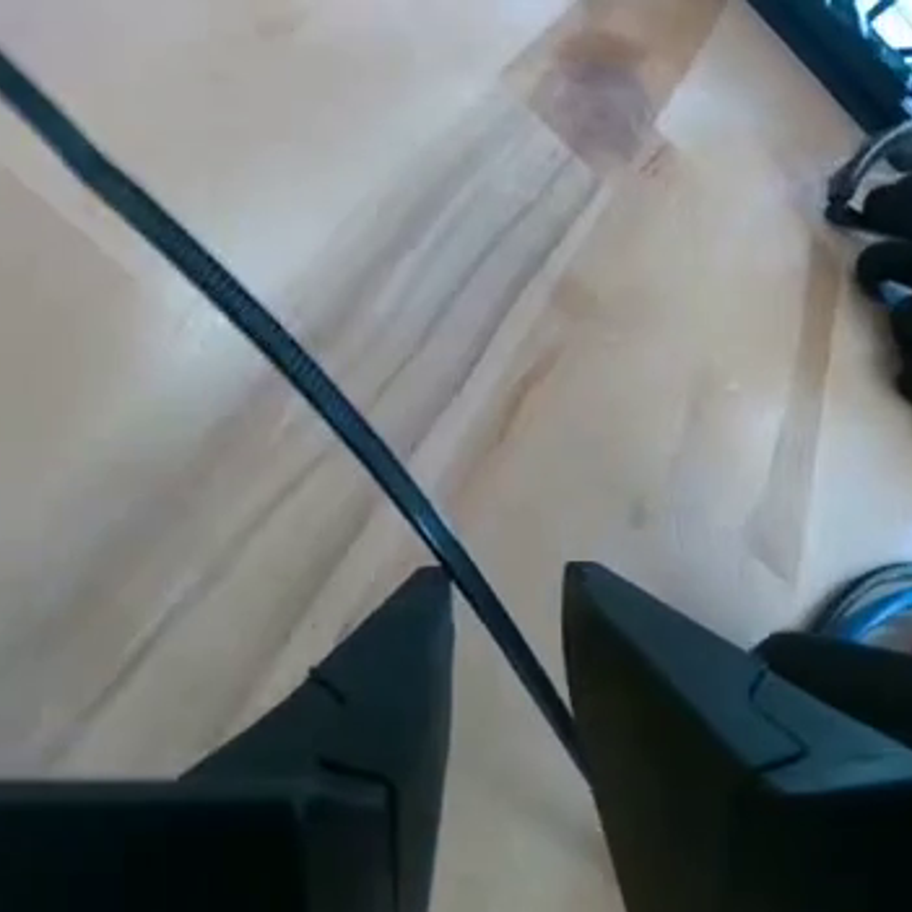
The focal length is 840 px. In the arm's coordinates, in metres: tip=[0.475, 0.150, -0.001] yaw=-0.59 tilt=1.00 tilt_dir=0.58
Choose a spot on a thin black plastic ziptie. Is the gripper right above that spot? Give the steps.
Thin black plastic ziptie: pixel (3, 81)
Going straight down, the gripper lands at: (417, 668)
Gap right in the image: about -0.085 m
Gap up in the image: about 0.087 m
Image right, in the arm's axes = (cos(yaw), sin(yaw)) = (cos(-0.59), sin(-0.59)) = (0.831, -0.556)
Image up, in the arm's axes = (-sin(yaw), cos(yaw)) = (0.556, 0.831)
Move = gap right * image right + gap up * image up = -0.085 * (0.831, -0.556) + 0.087 * (0.556, 0.831) = (-0.022, 0.120) m
New position = tip + move = (0.475, 0.150) + (-0.022, 0.120) = (0.453, 0.270) m
Distance to move = sqrt((-0.022)^2 + 0.120^2) = 0.122 m
Lined up (within 0.02 m)? 0.122 >= 0.02, so no
